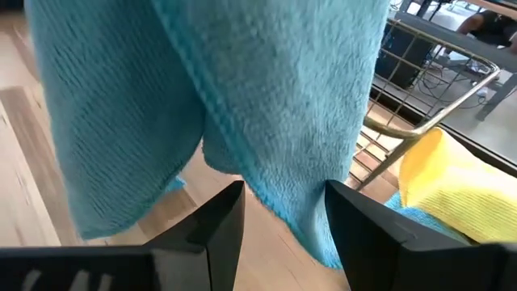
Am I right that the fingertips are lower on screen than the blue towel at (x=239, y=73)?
yes
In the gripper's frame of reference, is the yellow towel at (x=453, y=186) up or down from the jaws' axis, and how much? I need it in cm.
4.7 down
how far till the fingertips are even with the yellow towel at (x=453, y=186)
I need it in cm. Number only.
8.7
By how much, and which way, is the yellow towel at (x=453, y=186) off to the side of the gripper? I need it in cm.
14.2 right
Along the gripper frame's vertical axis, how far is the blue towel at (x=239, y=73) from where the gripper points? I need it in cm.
5.0 up
